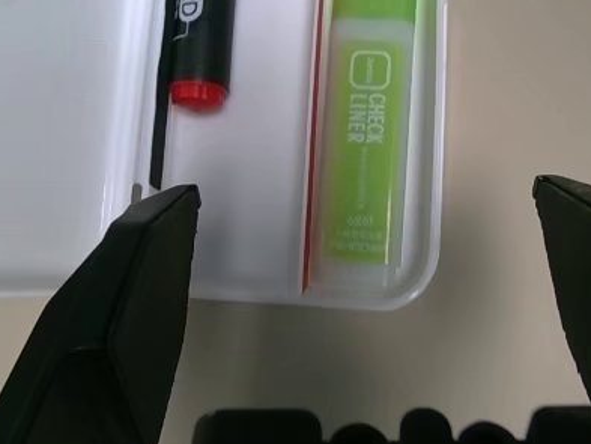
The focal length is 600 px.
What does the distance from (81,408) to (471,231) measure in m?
0.124

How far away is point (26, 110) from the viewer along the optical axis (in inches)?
5.82

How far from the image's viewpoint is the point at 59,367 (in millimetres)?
78

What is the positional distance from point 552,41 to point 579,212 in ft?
0.334

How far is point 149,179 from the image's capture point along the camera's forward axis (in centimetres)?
17.6

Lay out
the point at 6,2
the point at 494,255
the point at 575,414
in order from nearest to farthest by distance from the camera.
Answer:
the point at 575,414 → the point at 6,2 → the point at 494,255

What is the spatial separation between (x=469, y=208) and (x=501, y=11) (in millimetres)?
64

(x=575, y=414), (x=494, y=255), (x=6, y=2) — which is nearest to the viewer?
(x=575, y=414)

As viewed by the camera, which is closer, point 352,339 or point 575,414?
point 575,414

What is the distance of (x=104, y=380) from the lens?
0.271 feet

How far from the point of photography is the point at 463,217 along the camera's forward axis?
17.5cm

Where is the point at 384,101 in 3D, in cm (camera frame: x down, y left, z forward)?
(-3.4, -2.5, 16.6)

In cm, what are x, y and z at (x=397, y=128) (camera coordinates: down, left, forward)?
(-2.7, -2.9, 16.7)

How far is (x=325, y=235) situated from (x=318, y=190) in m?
0.013

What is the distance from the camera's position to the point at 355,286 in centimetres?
16.7

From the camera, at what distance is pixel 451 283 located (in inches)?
6.82

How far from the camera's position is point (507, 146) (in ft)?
0.577

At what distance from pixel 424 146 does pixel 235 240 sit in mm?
63

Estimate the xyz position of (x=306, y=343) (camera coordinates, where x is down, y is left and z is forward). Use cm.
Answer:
(3.5, -0.3, 17.6)

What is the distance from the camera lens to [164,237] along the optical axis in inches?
4.18

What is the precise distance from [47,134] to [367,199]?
0.281 ft

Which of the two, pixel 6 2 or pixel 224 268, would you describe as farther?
pixel 224 268
